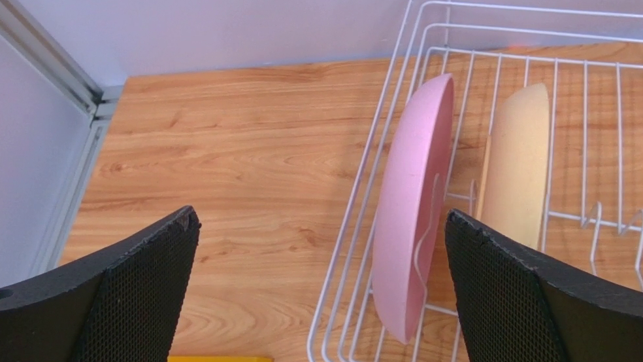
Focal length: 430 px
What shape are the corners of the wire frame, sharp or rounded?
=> The corners of the wire frame are rounded.
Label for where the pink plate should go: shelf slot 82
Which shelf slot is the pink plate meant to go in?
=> Slot 82
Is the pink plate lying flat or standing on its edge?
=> The pink plate is standing on its edge.
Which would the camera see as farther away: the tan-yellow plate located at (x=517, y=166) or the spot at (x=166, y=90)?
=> The spot at (x=166, y=90).
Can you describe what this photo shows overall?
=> A white wire rack holding a pink plate and a tan plate sits on a wood-grain surface with pale walls around it. Two black gripper fingers reach in from the lower corners, and the edge of something yellow shows at the bottom.
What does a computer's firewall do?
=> It filters network traffic to block unwanted connections.
